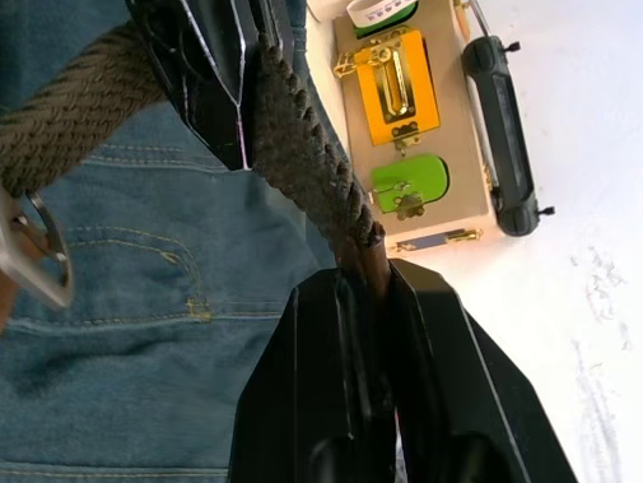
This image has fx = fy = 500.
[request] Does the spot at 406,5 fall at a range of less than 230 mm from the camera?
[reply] No
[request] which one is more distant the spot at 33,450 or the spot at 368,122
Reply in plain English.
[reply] Of the spot at 33,450 and the spot at 368,122, the one farther from the camera is the spot at 368,122.
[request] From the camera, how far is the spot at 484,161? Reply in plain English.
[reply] The spot at 484,161 sits 521 mm from the camera.
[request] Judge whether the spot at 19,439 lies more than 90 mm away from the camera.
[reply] Yes
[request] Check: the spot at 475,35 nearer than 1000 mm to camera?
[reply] Yes
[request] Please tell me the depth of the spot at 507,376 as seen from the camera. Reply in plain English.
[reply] The distance from the camera to the spot at 507,376 is 64 mm.
